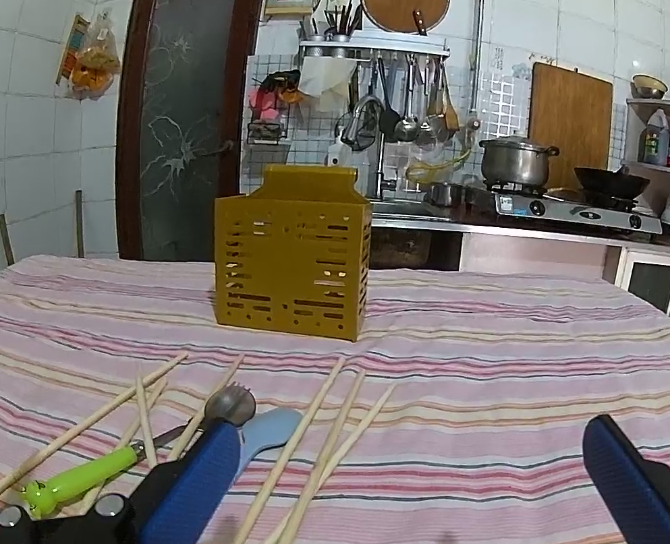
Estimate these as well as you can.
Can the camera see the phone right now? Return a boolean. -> false
Depth reading at the green frog-handled utensil? -> 18.0 cm
Locate a pot with one point. -> (515, 161)
how far is the light blue spoon @ (268, 429) from the point at (161, 331) in real life -> 20.3 cm
Which of the point at (225, 80) or the yellow slotted utensil holder is the shorter distance from the camera? -> the yellow slotted utensil holder
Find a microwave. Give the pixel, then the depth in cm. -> microwave not found
